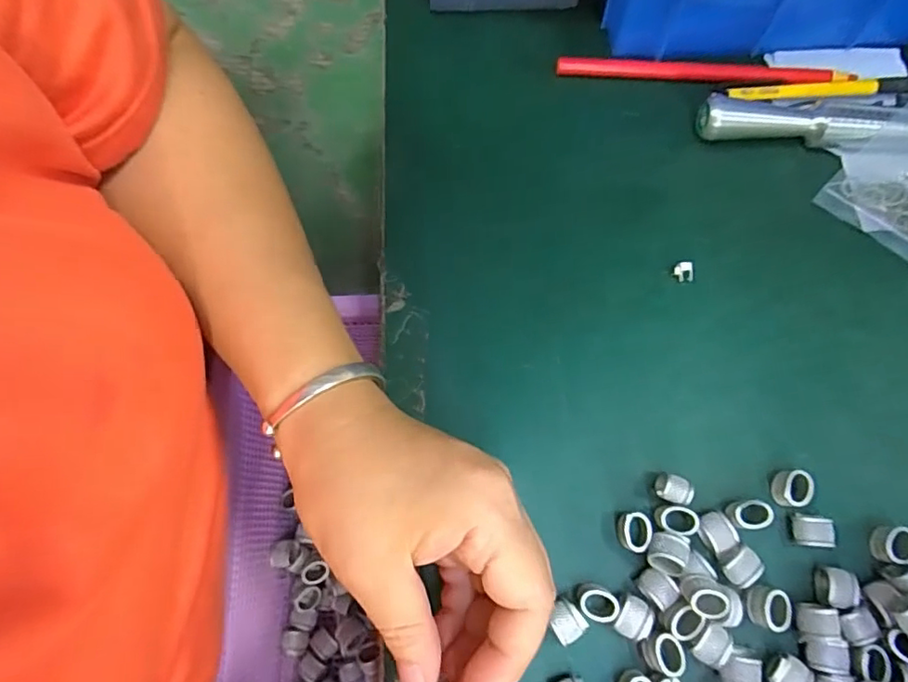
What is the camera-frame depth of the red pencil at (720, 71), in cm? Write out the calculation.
Edges: (554, 65), (848, 79)
Real size across the view: about 16.7 cm
Apparent size = sqrt((848 - 554)^2 + (79 - 65)^2) = 294 px
Focal length: about 560 px
Depth = focal length * real size / apparent size = 560 * 16.7 / 294 = 31.8 cm
